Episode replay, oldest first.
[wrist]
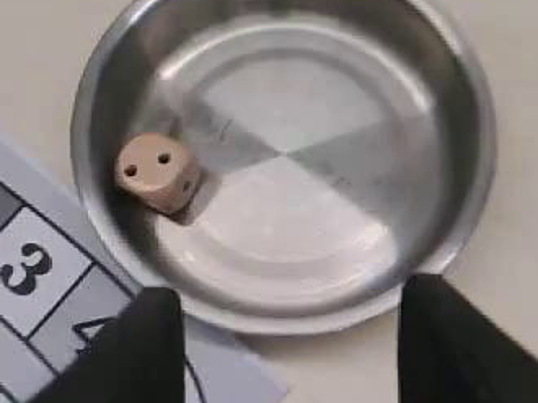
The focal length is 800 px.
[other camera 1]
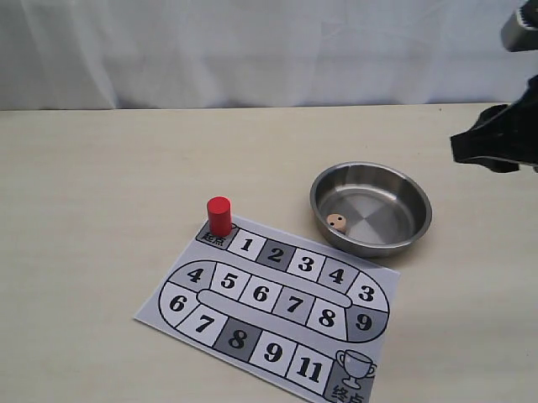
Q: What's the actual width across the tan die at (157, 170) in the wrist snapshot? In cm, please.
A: 4.0 cm
